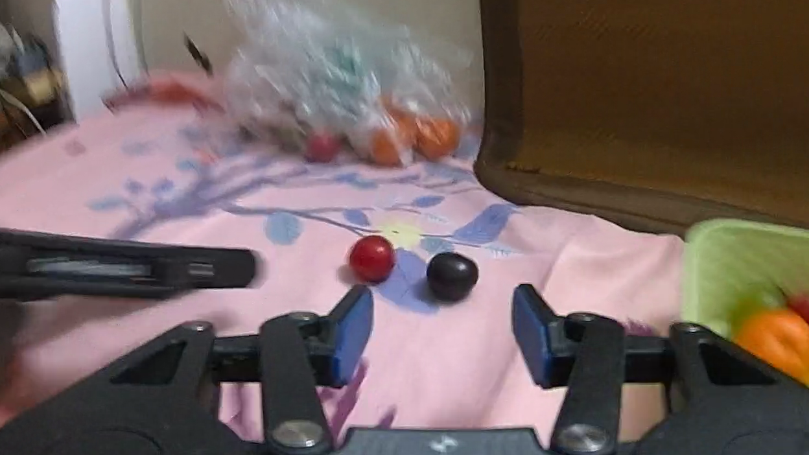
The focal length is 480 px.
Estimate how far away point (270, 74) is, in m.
0.414
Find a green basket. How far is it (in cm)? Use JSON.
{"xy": [775, 257], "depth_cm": 19.9}
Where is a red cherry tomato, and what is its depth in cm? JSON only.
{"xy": [372, 257], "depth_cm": 25.0}
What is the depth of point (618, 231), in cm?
29.2
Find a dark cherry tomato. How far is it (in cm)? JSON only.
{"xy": [451, 277], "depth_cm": 23.7}
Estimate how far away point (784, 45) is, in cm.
27.1
